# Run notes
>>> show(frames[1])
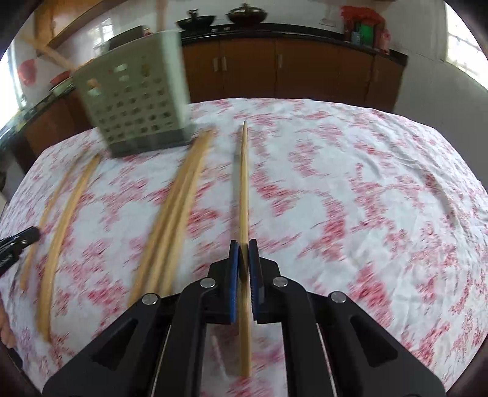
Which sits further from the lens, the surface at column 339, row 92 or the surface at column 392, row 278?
surface at column 339, row 92

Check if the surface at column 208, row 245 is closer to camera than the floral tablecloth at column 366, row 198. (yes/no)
yes

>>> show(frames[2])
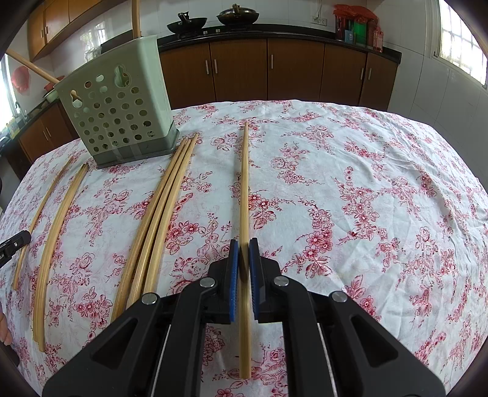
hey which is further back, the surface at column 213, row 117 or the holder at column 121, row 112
surface at column 213, row 117

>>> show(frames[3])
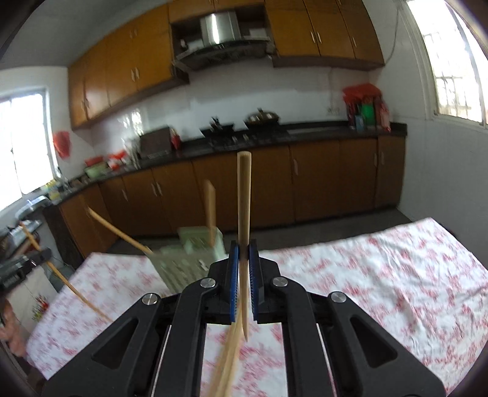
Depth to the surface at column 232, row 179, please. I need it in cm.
140.2

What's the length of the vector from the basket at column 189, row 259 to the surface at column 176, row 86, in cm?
186.4

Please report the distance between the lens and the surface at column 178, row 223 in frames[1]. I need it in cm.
14.0

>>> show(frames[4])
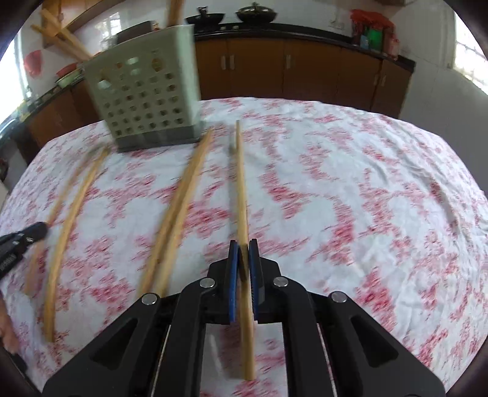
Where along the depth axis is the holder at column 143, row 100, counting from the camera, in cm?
16.2

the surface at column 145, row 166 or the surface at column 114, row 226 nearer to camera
surface at column 114, row 226

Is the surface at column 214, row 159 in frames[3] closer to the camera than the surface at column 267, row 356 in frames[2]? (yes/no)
no

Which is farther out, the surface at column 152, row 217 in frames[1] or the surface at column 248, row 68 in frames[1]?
surface at column 248, row 68 in frames[1]

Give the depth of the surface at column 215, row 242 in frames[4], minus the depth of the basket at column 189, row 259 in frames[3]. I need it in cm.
-14.3

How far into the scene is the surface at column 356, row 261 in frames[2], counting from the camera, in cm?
11.2

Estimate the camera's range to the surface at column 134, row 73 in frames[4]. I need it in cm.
13.4

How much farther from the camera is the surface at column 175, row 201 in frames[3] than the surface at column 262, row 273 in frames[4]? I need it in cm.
141.9

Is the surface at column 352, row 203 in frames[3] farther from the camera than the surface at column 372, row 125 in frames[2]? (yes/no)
yes

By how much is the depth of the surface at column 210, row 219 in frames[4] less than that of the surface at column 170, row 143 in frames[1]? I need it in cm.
6.7

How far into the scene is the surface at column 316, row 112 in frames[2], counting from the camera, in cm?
26.8

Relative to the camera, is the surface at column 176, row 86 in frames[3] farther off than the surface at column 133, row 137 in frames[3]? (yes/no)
no

